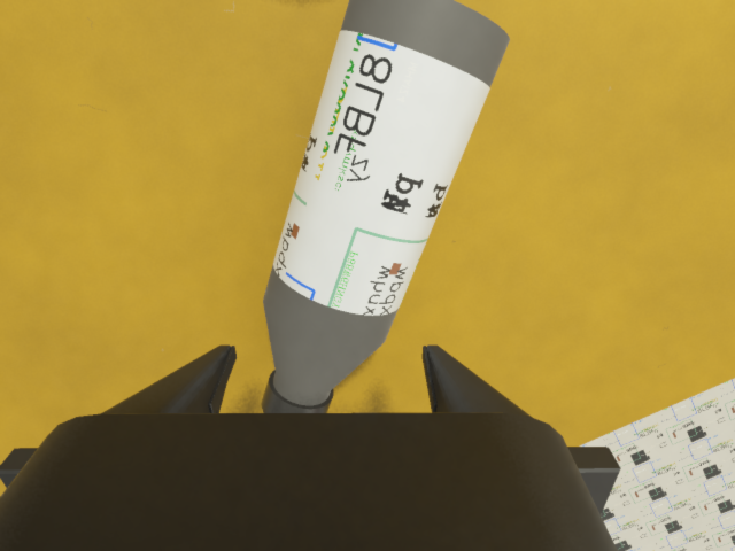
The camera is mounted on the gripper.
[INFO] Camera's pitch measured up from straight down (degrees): 22 degrees
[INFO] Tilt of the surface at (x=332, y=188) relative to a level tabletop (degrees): 31 degrees
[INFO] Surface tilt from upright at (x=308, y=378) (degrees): 67 degrees
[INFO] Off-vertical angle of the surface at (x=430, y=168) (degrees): 59 degrees
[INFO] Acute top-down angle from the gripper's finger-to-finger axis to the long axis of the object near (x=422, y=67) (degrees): 71 degrees
